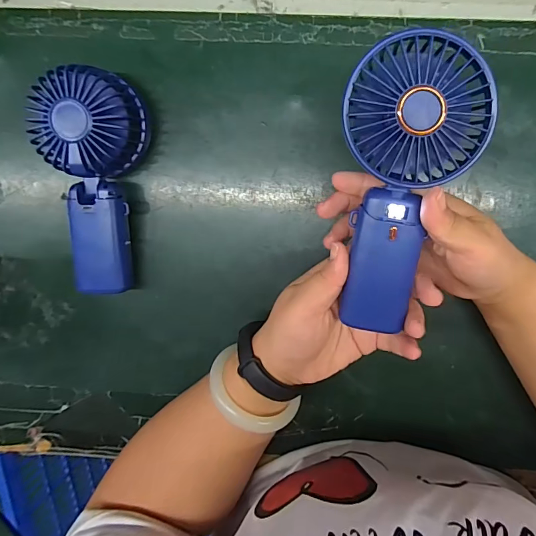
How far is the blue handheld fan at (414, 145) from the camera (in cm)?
24.6
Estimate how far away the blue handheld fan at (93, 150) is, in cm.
32.0
